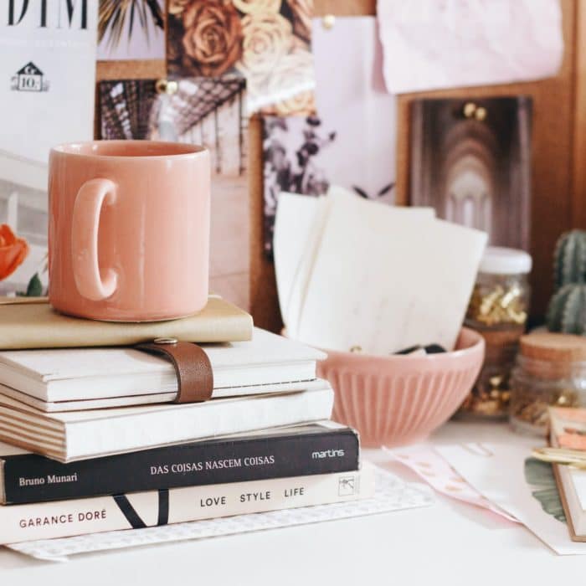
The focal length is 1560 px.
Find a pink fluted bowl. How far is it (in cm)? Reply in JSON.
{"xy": [401, 389], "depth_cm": 100.5}
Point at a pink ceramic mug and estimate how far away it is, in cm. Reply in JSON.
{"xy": [129, 229], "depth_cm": 87.5}
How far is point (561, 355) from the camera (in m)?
1.046
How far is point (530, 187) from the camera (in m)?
1.158
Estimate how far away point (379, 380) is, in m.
1.000
